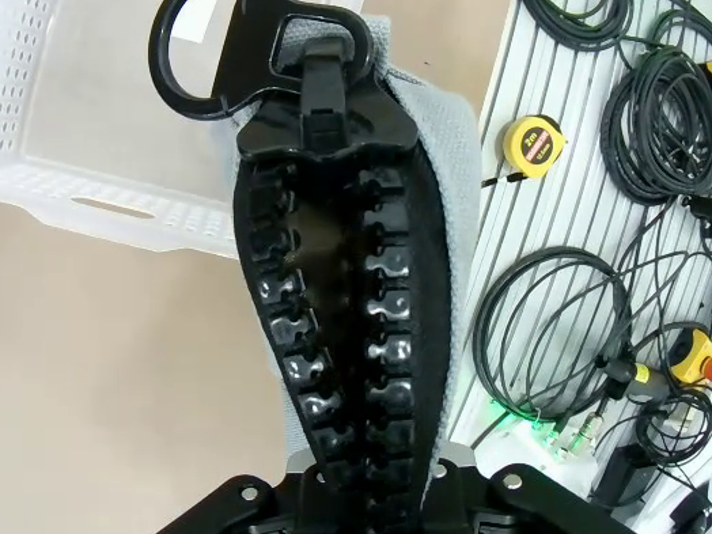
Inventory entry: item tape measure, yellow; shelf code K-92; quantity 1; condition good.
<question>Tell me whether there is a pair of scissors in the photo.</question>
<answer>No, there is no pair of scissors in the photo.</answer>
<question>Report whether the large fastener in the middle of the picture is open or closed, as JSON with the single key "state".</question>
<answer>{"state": "open"}</answer>
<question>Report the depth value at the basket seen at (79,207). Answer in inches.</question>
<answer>about 9.4 inches</answer>
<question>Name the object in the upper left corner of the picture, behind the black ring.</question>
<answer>It is a white plastic basket with small holes in its side.</answer>
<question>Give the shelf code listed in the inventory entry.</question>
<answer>K-92</answer>
